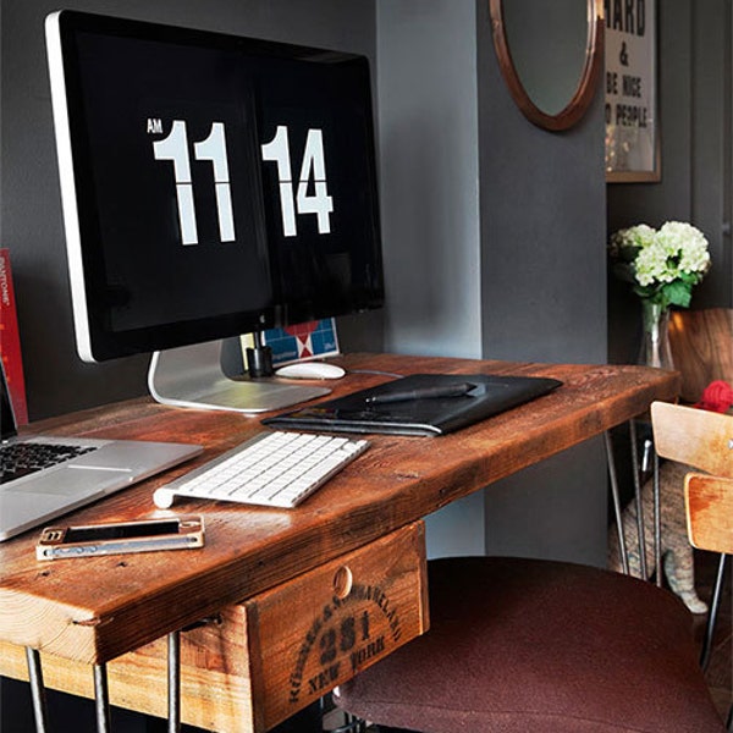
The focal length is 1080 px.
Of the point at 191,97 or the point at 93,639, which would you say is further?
the point at 191,97

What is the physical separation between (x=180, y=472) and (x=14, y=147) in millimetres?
644

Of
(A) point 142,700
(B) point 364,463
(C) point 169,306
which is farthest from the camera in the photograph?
(C) point 169,306

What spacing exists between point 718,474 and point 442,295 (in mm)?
867

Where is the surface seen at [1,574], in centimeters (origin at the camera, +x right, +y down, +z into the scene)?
(-27, 16, 80)

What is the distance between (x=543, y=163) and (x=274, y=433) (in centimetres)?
122

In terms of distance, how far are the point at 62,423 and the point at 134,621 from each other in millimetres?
740

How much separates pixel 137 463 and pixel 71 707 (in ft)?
1.58

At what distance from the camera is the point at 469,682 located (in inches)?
47.0

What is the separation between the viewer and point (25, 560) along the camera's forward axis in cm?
84

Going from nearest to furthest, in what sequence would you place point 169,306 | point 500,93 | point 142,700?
point 142,700 < point 169,306 < point 500,93

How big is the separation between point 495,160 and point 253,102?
2.32 ft

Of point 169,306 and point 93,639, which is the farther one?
point 169,306

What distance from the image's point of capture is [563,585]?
4.73 ft

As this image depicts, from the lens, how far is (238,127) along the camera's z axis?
4.93ft

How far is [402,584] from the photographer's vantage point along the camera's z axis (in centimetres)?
104

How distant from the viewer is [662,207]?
3.52 metres

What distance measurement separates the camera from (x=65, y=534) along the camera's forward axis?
862 mm

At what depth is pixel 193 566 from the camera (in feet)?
2.67

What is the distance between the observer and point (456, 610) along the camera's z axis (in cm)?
137

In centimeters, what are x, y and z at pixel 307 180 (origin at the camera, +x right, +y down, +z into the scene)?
(-9, -29, 165)

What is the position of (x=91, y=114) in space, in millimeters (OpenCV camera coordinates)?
(-325, -297, 1269)

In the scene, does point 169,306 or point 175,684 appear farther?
point 169,306
